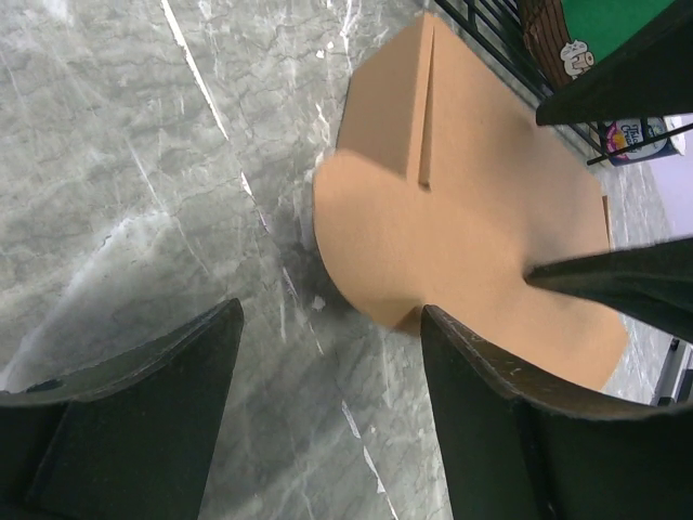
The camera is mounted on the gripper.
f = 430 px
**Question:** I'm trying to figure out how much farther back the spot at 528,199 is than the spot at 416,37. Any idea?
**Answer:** approx. 0.03 m

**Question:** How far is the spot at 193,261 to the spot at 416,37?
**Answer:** approx. 0.13 m

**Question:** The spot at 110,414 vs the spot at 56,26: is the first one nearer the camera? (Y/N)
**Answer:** Y

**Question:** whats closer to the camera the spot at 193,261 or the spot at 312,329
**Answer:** the spot at 193,261

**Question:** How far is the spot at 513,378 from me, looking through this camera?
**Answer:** approx. 0.08 m

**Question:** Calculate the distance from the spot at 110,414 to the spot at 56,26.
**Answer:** approx. 0.13 m

